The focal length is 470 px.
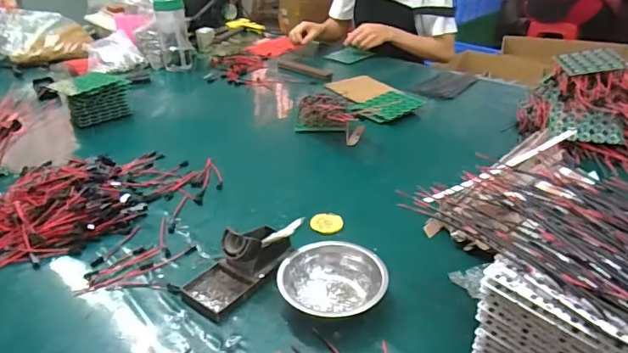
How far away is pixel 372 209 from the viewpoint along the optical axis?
0.738 metres

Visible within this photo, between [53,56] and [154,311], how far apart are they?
3.692ft

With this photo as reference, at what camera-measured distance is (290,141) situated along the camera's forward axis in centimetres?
96.0

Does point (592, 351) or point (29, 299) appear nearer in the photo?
point (592, 351)

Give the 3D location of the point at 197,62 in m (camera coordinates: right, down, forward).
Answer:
(-0.378, -0.370, 1.530)

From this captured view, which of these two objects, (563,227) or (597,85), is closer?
(563,227)

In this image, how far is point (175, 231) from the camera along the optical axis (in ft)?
2.301

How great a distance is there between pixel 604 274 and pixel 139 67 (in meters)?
1.255

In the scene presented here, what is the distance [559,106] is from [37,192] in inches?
35.42

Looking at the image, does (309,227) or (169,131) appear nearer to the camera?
(309,227)

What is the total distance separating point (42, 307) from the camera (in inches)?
22.47

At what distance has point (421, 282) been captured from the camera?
605mm

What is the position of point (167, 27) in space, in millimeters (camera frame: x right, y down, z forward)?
(-405, -412, 1308)

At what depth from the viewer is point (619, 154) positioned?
831mm

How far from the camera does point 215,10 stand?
66.45 inches

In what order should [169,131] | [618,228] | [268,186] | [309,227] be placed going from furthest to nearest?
[169,131]
[268,186]
[309,227]
[618,228]

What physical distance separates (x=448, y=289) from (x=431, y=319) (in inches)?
2.15

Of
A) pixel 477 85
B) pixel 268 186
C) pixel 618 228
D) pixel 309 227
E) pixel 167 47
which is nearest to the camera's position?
pixel 618 228

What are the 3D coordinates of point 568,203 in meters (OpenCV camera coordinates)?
(0.269, 0.028, 0.500)

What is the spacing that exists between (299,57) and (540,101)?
28.20 inches

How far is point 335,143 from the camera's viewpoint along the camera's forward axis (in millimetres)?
935

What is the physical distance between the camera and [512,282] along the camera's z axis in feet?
1.420

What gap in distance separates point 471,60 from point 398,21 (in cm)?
73.6
